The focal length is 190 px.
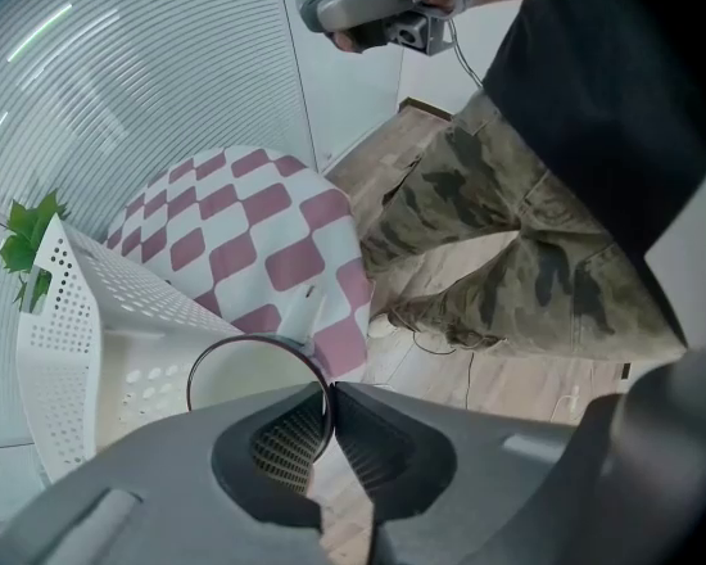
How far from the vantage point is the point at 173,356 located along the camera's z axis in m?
0.094

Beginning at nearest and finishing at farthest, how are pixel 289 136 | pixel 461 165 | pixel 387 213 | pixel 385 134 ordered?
pixel 461 165 → pixel 387 213 → pixel 289 136 → pixel 385 134

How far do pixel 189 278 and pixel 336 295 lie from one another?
0.867ft

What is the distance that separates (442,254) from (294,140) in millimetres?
995

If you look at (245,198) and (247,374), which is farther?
(245,198)

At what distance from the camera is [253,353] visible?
0.097 meters

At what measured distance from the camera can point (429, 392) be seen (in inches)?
33.84

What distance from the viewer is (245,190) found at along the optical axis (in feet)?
1.063

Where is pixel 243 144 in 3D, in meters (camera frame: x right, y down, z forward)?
(-0.435, -0.573, 0.624)

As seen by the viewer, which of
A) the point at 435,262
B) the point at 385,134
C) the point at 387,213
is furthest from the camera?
the point at 385,134

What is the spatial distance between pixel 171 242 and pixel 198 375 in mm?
368

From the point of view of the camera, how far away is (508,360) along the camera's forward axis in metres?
0.907

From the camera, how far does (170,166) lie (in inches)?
16.84

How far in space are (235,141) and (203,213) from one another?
52.8cm

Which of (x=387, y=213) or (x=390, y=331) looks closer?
(x=387, y=213)

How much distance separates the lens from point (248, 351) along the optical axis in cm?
9.7

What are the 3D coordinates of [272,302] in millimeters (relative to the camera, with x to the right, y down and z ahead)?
(-115, 28, 262)

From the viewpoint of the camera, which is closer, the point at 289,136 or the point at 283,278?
the point at 283,278

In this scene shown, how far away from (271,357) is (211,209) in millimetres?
367

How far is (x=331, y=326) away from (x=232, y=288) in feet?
0.547

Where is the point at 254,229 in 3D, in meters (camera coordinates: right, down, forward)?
(-0.165, -0.092, 0.298)

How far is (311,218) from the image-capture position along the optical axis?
0.302 meters

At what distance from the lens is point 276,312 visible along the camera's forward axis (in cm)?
25.8
